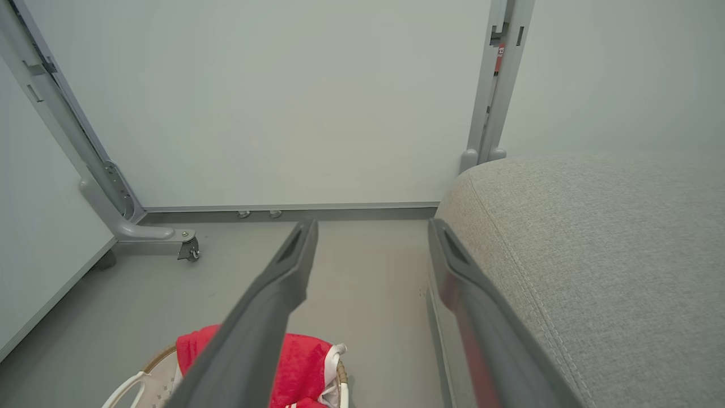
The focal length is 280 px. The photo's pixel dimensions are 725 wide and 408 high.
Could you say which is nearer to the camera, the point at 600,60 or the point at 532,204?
the point at 532,204

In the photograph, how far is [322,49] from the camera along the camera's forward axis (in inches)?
20.99

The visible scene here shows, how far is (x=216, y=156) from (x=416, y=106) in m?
0.488

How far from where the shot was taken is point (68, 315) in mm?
609

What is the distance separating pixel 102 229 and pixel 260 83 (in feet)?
1.815

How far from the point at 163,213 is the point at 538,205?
41.59 inches

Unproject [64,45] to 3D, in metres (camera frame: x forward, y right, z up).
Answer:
(0.527, -0.612, 0.324)

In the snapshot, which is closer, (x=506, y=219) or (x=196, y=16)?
(x=506, y=219)

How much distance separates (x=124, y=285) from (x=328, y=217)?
0.545 m

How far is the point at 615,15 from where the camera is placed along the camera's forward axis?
0.466 m

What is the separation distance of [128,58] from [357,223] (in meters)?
0.645

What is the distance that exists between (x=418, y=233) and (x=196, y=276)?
1.958 feet

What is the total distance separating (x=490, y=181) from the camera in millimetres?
378

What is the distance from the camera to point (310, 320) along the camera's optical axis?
1.964 feet

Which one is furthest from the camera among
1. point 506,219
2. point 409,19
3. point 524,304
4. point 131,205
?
point 131,205

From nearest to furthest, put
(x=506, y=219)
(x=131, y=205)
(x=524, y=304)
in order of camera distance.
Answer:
(x=524, y=304), (x=506, y=219), (x=131, y=205)

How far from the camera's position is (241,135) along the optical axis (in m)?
0.641

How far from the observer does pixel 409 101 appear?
58.7cm

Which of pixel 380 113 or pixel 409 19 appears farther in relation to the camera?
pixel 380 113

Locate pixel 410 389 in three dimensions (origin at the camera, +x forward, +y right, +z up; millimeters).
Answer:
(481, 85, -327)

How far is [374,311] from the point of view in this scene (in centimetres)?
61.2

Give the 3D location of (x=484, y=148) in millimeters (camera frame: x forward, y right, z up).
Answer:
(642, 283, 125)

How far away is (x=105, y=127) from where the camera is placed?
0.629m
